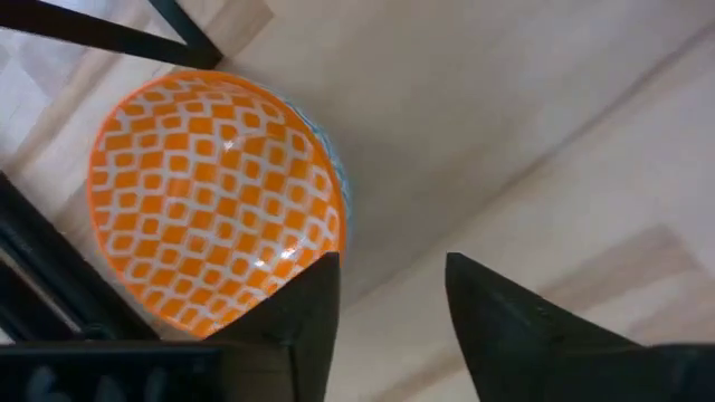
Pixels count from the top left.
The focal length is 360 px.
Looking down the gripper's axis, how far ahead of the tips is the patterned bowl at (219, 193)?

Roughly 87 millimetres

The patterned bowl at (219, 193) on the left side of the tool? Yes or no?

Yes

